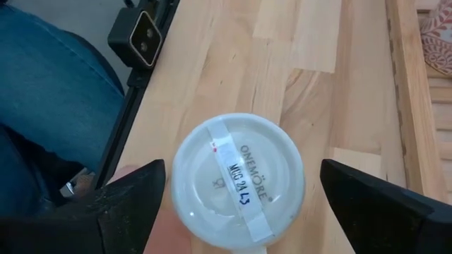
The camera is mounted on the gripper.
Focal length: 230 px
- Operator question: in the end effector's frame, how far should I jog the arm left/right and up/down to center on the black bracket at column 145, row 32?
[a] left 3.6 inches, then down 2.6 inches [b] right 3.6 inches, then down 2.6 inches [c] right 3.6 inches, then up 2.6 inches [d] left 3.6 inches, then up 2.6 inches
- d
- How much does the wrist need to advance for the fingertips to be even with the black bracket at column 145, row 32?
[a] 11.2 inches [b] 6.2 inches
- b
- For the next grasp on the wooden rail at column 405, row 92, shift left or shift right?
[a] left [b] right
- b
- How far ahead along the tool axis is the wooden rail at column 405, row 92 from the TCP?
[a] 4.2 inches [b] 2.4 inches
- a
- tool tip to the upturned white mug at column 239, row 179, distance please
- 0.3 inches.
